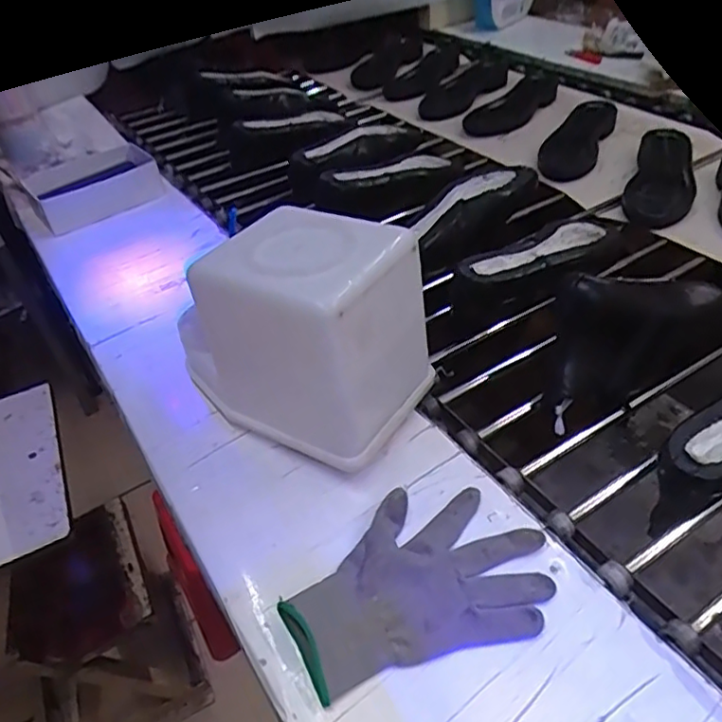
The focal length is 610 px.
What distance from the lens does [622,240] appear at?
2.621 ft

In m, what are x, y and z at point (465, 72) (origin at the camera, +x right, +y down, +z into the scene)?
(0.210, -0.577, 1.224)

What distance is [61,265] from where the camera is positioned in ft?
2.687

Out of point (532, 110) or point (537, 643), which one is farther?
point (532, 110)

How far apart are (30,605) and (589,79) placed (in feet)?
4.511

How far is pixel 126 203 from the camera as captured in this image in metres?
0.996

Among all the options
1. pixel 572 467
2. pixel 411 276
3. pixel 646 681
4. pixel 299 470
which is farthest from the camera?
pixel 572 467

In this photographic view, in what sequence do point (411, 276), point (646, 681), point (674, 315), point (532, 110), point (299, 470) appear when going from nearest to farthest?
point (646, 681), point (411, 276), point (299, 470), point (674, 315), point (532, 110)

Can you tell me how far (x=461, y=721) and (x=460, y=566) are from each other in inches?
4.02

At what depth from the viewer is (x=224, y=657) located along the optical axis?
3.911 ft

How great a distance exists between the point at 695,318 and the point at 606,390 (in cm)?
11.9

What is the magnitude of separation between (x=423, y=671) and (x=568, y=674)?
0.306 ft

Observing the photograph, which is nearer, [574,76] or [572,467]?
[572,467]

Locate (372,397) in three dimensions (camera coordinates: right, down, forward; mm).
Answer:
(10, 30, 496)

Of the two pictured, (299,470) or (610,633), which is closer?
(610,633)

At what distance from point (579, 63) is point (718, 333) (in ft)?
2.789

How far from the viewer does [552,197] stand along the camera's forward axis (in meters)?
0.902

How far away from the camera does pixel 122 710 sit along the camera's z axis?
111.0 centimetres

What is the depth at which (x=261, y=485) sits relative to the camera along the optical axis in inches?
20.86

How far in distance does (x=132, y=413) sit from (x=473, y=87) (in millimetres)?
907

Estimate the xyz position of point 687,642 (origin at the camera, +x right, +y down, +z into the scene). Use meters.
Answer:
(0.233, 0.201, 0.436)

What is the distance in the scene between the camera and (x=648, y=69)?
1.111 meters

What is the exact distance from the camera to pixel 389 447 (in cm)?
53.5
